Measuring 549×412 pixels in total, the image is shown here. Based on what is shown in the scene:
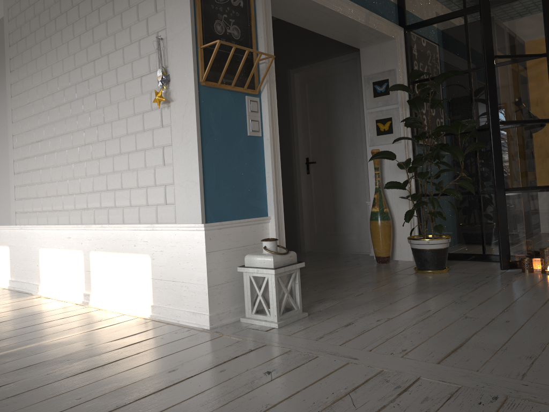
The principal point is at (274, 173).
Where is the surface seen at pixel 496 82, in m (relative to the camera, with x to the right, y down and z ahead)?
(1.85, -0.76, 3.94)

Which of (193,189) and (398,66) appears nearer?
(193,189)

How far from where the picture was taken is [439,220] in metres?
4.67

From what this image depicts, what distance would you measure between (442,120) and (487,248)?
1277mm

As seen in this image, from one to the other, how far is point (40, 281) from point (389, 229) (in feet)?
10.5

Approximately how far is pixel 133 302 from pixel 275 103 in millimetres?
1647

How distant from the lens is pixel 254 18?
10.5 feet

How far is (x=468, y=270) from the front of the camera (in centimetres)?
400

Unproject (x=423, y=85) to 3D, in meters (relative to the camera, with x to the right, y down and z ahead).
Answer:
(1.29, -0.76, 4.10)

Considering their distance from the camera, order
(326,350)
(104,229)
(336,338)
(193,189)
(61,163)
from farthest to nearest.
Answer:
(61,163) → (104,229) → (193,189) → (336,338) → (326,350)

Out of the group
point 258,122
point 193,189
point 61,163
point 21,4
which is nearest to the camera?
point 193,189

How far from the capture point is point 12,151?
14.5ft

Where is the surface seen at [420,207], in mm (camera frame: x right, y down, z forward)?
(1475, 346, 4789)

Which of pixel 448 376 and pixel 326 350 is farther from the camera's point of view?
pixel 326 350

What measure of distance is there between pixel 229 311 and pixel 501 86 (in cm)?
288

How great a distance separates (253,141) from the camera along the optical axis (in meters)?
3.10

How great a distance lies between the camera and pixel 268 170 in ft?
10.3

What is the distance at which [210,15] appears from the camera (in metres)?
2.88

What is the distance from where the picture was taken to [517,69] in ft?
13.0

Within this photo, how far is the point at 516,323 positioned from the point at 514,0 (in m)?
2.82

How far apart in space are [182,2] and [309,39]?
10.5 ft

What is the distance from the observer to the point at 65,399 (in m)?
1.83

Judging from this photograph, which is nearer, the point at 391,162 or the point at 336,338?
the point at 336,338
